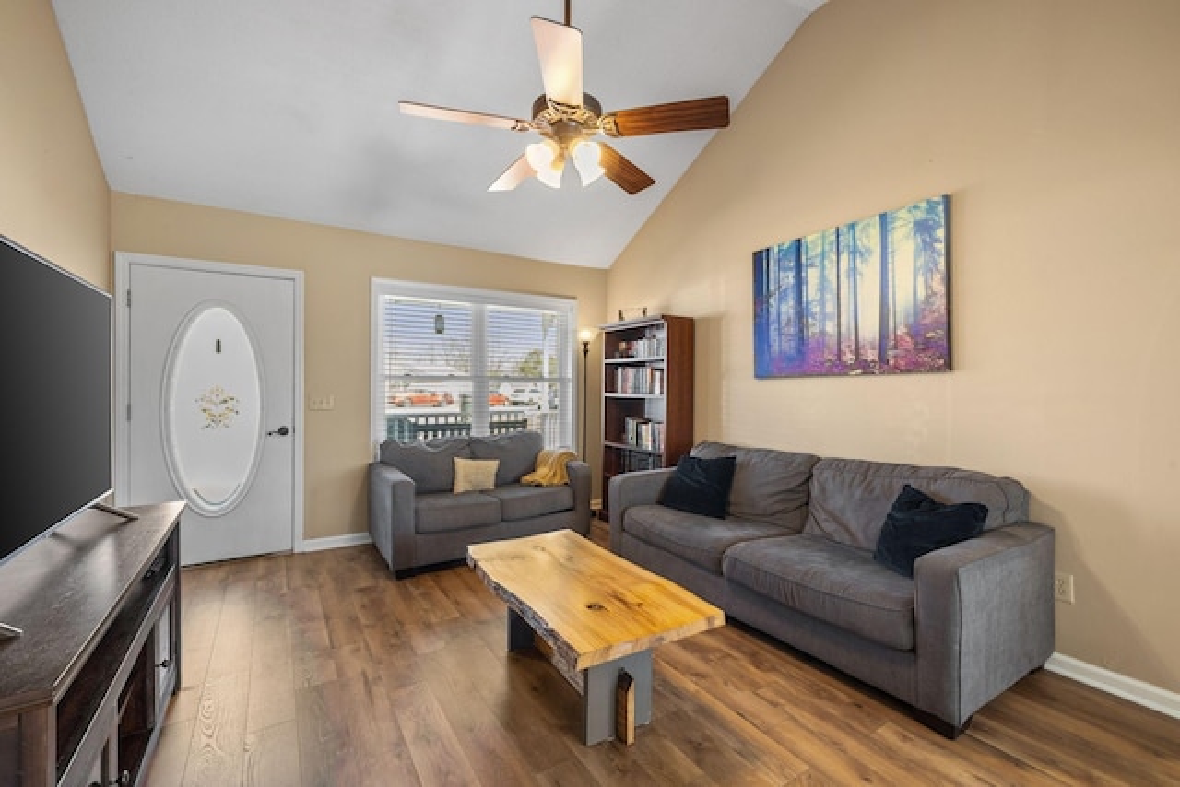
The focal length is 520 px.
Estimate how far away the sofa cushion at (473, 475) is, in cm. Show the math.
Edge pixels: (453, 471), (498, 471)
True size ≈ 33.1 cm
Apparent size = 498 − 453 = 45 px
Depth = focal length × true size / apparent size = 520 × 33.1 / 45 = 382.5 cm
